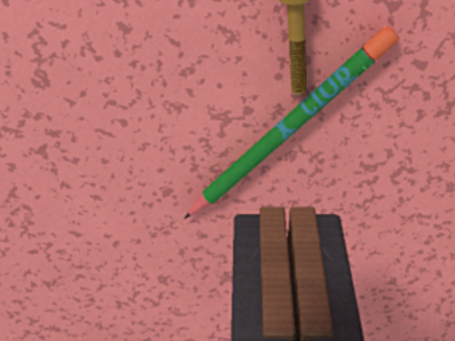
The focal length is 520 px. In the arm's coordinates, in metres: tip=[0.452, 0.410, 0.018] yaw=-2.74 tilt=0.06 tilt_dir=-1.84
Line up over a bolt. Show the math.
Bolt: pixel (296, 16)
Going straight down, the gripper lands at: (265, 87)
Offset right in the picture ≈ 0.009 m
Offset up in the picture ≈ 0.032 m
Picture right, in the arm's axes = (cos(yaw), sin(yaw)) = (cos(-2.74), sin(-2.74)) = (-0.920, -0.391)
Picture up, in the arm's axes = (-sin(yaw), cos(yaw)) = (0.391, -0.920)
Move = offset right × picture right + offset up × picture up = 0.009 × (-0.920, -0.391) + 0.032 × (0.391, -0.920) = (0.004, -0.033) m
Target = tip + move = (0.452, 0.410) + (0.004, -0.033) = (0.456, 0.377) m
Distance to move = √(0.004² + (-0.033)²) = 0.033 m
Lined up already (within 0.02 m)? 0.033 ≥ 0.02, so no
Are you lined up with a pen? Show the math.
Pen: pixel (299, 117)
Going straight down, the gripper lands at: (265, 87)
Offset right in the picture ≈ 0.014 m
Offset up in the picture ≈ -0.009 m
Picture right, in the arm's axes = (cos(yaw), sin(yaw)) = (cos(-2.74), sin(-2.74)) = (-0.920, -0.391)
Picture up, in the arm's axes = (-sin(yaw), cos(yaw)) = (0.391, -0.920)
Move = offset right × picture right + offset up × picture up = 0.014 × (-0.920, -0.391) + (-0.009) × (0.391, -0.920) = (-0.016, 0.003) m
Target = tip + move = (0.452, 0.410) + (-0.016, 0.003) = (0.436, 0.413) m
Distance to move = √((-0.016)² + 0.003²) = 0.016 m
Lined up (within 0.02 m)? 0.016 < 0.02, so yes
